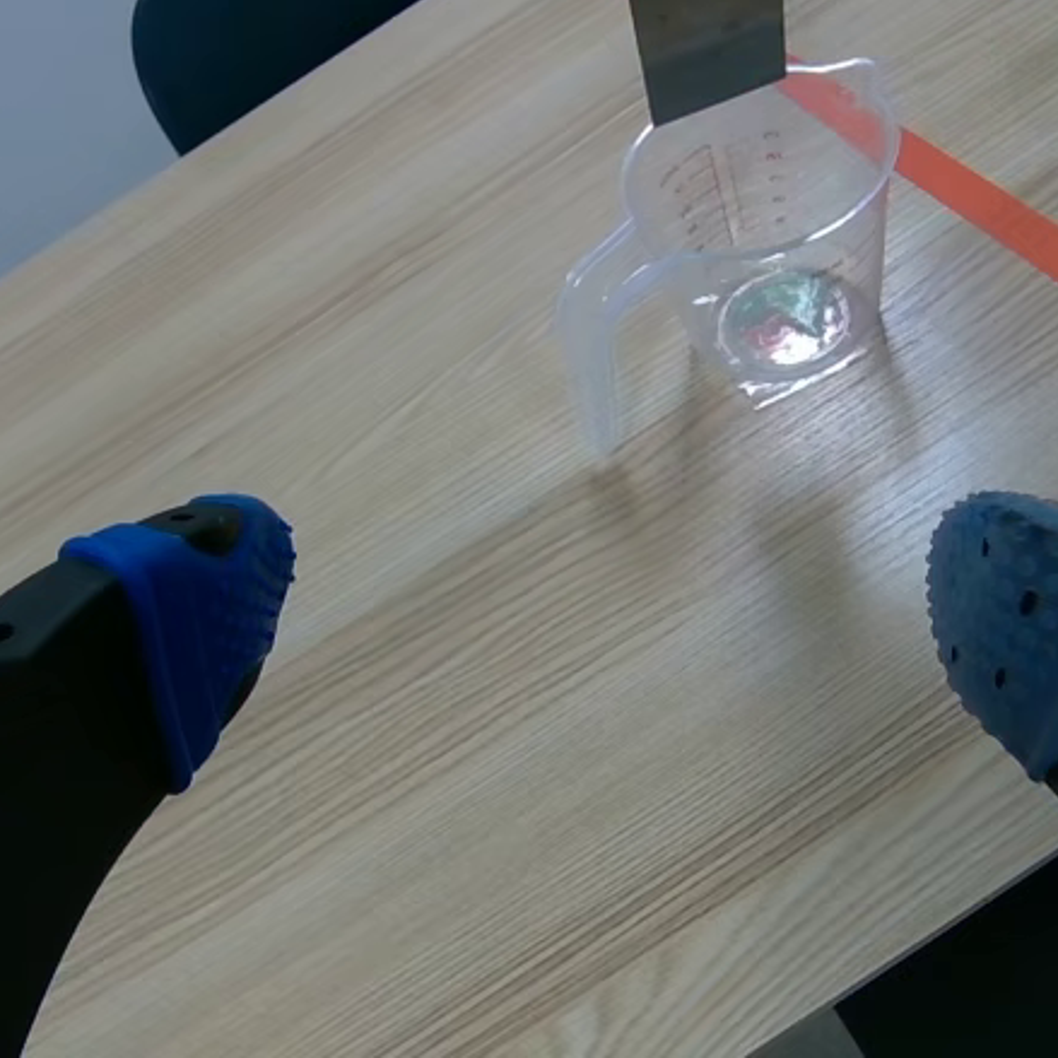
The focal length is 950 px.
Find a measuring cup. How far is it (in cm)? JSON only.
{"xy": [755, 196], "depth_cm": 37.4}
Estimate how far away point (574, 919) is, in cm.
29.8
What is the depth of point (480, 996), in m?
0.296
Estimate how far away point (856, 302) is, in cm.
33.8
